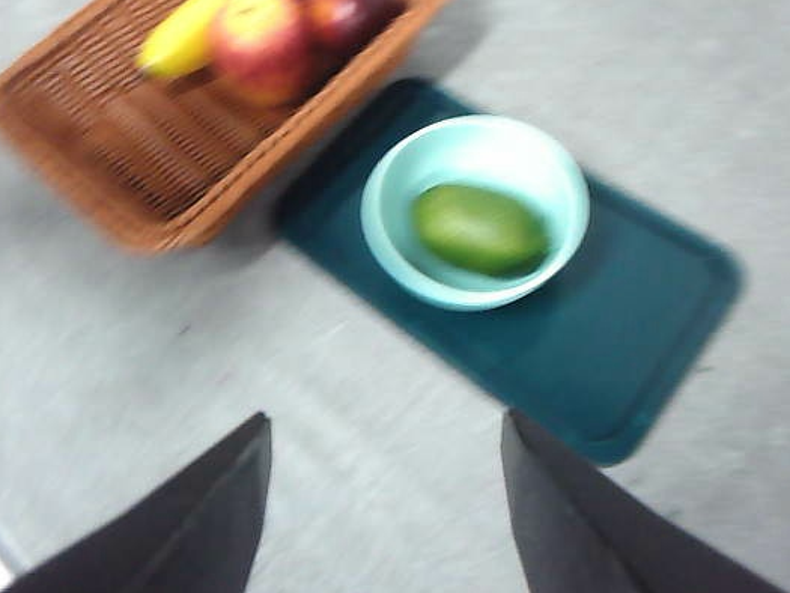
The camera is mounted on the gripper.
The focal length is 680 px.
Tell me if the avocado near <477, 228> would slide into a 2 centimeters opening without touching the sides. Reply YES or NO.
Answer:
NO
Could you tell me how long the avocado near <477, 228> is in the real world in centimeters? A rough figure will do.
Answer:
Approximately 8 centimeters.
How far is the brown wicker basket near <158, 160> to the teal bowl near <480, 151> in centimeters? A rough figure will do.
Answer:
23 centimeters
